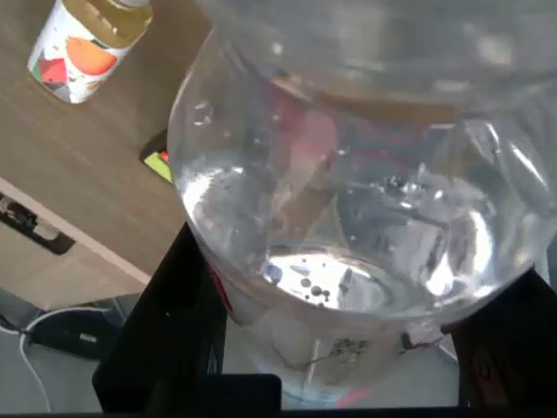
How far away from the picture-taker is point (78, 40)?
35.7 cm

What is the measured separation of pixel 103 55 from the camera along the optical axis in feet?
1.23

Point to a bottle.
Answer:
(367,170)

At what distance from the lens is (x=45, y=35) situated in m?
0.37

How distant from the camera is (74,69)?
15.27 inches

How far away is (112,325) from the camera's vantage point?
1.03 meters

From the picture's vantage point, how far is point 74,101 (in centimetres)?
42.3

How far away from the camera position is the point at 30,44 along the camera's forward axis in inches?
16.08
